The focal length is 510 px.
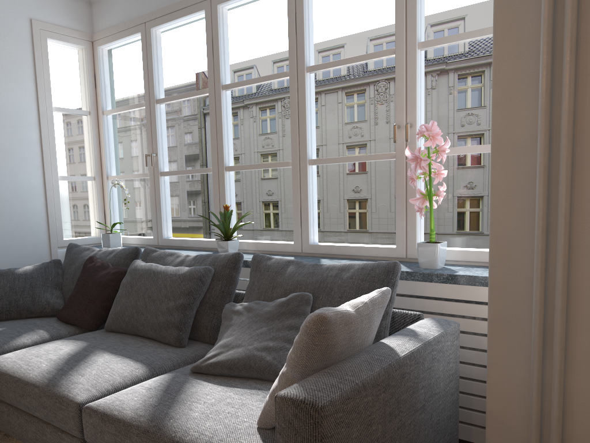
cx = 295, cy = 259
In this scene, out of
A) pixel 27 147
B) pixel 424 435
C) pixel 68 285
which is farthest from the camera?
pixel 27 147

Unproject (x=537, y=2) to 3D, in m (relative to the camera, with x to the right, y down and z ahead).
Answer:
(0.65, -0.69, 1.37)

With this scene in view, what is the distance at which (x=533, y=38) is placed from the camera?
1.39m

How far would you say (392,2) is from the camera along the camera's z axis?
2433 centimetres

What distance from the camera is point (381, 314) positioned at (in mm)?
1792

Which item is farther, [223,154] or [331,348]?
[223,154]

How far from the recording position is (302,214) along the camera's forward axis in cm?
309

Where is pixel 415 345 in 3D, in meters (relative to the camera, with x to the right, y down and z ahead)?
(0.41, 0.29, 1.75)

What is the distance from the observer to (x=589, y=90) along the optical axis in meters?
1.32

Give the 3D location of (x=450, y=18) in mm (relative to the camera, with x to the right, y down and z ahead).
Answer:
(16118, -24907, 52691)

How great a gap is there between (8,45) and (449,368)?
3.71 m

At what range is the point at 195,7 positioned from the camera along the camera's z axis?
11.3 feet

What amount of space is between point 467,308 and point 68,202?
101ft

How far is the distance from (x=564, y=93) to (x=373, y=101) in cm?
6046

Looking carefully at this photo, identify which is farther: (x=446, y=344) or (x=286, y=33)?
(x=286, y=33)

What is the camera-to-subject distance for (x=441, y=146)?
7.77 feet

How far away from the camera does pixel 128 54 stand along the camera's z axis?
92.6ft

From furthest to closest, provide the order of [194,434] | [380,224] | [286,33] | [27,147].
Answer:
[380,224]
[286,33]
[27,147]
[194,434]

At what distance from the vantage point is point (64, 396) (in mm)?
2035

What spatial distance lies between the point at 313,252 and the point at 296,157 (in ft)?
1.90

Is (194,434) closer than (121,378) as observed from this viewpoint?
Yes

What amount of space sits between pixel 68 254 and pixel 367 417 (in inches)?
112

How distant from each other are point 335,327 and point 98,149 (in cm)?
345
